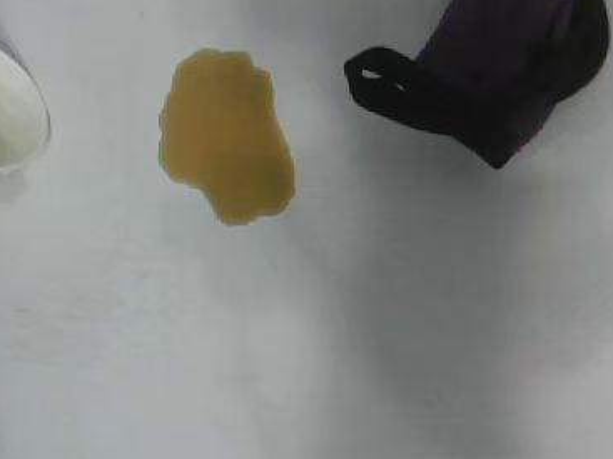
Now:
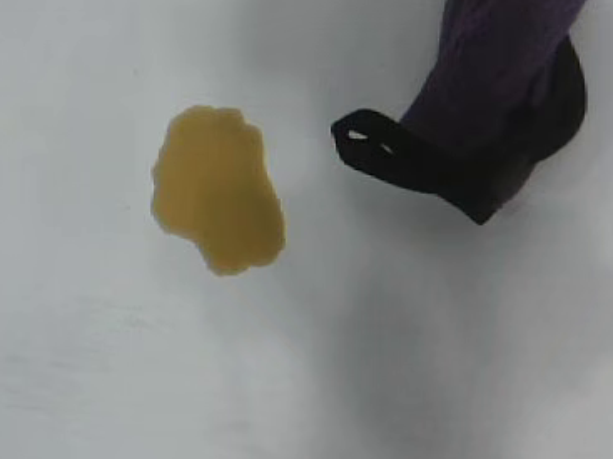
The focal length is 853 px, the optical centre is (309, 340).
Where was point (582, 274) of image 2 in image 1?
[601, 222]
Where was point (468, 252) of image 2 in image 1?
[483, 200]
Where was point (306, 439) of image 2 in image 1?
[315, 393]
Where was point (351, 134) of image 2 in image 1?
[364, 73]
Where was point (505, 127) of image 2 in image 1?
[524, 65]
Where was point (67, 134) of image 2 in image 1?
[73, 81]
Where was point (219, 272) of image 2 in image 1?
[228, 222]
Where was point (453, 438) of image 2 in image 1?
[465, 391]
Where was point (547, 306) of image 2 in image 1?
[564, 255]
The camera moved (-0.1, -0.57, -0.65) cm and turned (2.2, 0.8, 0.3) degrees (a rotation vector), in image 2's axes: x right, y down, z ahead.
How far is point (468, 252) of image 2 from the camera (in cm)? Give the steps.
In image 1: (483, 200)
Lens distortion: small
With the camera's turn undone = (483, 200) rotated by (-2.2, -0.8, -0.3) degrees = (469, 233)
Parallax in y = 233 - 252 = -19 px
Pixels from centre = 233 - 340 = -107 px
Depth = (focal length * move down - pixels from centre * move ahead) / parallax = (853 * (-0.57) - (-107) * (-0.65)) / (-19) = (-486.21 - 69.55) / (-19) = -555.76 / (-19) = 29.3 cm
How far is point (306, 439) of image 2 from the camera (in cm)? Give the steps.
In image 1: (315, 393)
Lens distortion: small
With the camera's turn undone = (315, 393) rotated by (-2.2, -0.8, -0.3) degrees = (303, 426)
Parallax in y = 426 - 439 = -13 px
Pixels from centre = 426 - 340 = 86 px
Depth = (focal length * move down - pixels from centre * move ahead) / parallax = (853 * (-0.57) - 86 * (-0.65)) / (-13) = (-486.21 - (-55.9)) / (-13) = -430.31 / (-13) = 33.1 cm
